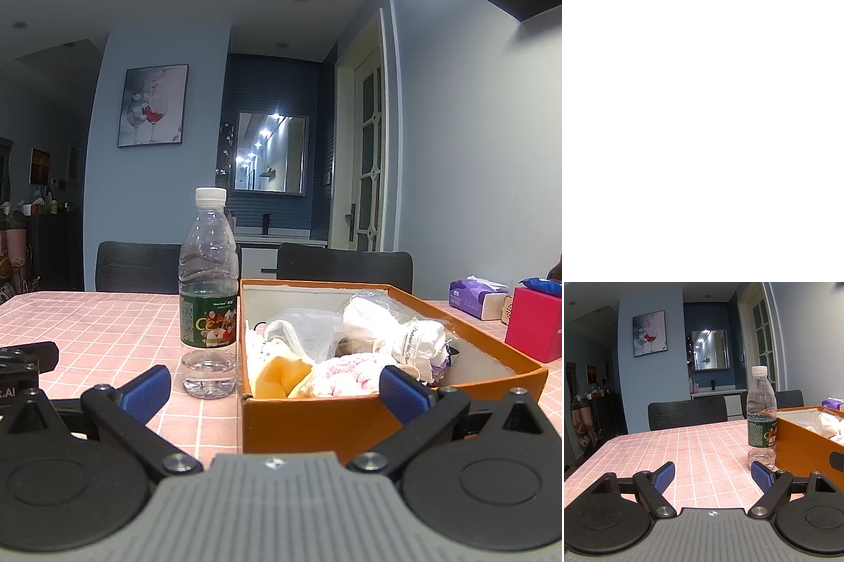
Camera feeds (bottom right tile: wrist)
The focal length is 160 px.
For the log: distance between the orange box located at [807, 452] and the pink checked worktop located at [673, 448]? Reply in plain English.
roughly 412 mm

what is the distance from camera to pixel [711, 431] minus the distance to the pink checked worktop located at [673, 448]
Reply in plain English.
It's 138 mm farther away.

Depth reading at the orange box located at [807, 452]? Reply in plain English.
The orange box located at [807, 452] sits about 220 mm away.

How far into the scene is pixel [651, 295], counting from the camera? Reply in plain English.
Estimated at 1651 mm.

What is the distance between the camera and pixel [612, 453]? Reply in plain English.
Maybe 535 mm.

